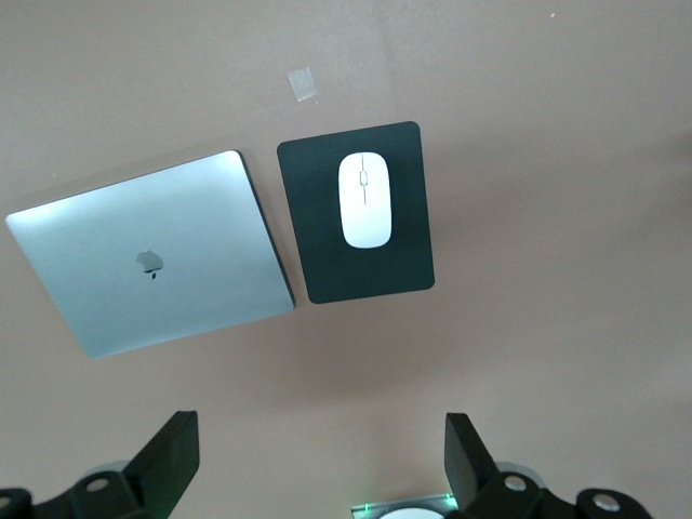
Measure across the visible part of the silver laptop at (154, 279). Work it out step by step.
Physical size ~ 21.2 cm
Endpoints: (127, 182), (172, 339)
Size in the image = sqrt((172 - 127)**2 + (339 - 182)**2) = 163 px
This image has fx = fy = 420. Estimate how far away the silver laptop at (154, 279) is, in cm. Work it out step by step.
Distance = focal length * physical size / size in the image = 420 * 21.2 / 163 = 54.6 cm
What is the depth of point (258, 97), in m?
0.45
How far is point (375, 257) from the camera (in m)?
0.52
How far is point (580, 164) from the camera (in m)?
0.47
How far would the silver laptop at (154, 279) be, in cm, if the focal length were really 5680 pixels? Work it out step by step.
Distance = focal length * physical size / size in the image = 5680 * 21.2 / 163 = 738.7 cm
